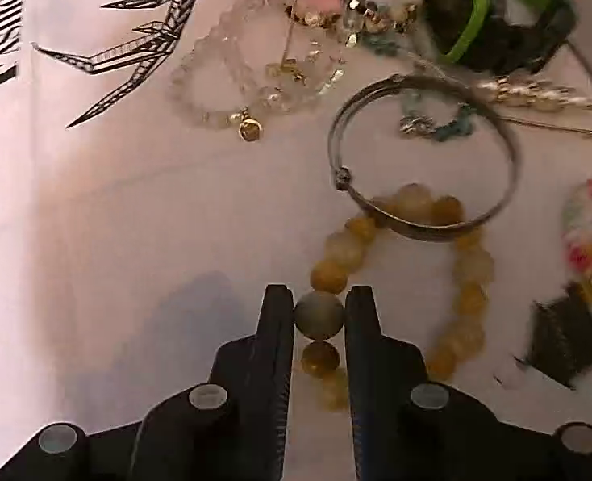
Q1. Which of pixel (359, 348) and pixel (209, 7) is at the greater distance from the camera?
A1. pixel (209, 7)

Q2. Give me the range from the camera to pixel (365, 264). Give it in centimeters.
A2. 15.5

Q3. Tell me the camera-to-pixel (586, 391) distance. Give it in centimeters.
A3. 14.1

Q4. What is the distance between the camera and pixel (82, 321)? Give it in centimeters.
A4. 14.6

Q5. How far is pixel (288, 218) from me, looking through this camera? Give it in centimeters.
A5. 16.0

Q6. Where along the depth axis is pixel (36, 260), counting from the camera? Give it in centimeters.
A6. 15.2

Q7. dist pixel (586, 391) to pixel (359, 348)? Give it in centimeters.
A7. 10.1

